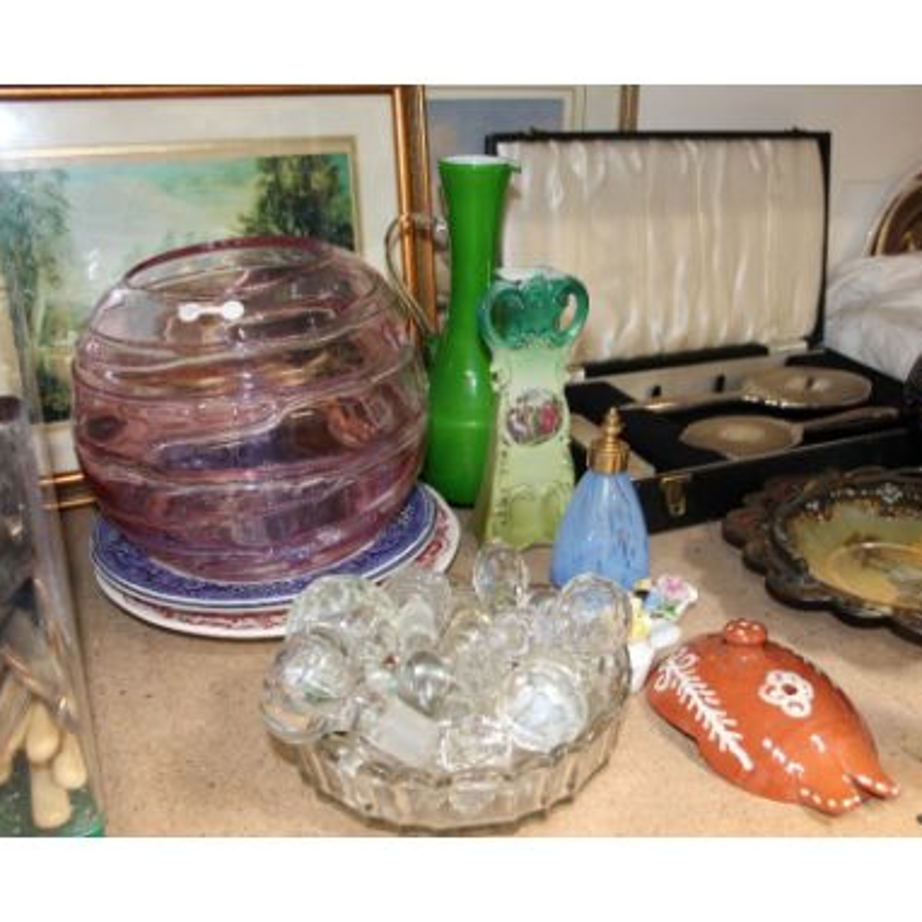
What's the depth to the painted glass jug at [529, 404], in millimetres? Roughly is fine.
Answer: 1120 millimeters
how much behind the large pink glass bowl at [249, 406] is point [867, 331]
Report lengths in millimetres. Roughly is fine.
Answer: 488 millimeters
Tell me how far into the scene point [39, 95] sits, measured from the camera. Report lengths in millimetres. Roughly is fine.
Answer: 1105 millimeters
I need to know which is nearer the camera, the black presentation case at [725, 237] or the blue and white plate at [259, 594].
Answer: The blue and white plate
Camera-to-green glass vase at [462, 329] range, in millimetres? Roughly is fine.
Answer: 1181 millimeters
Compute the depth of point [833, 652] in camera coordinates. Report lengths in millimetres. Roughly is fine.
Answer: 1067 millimeters
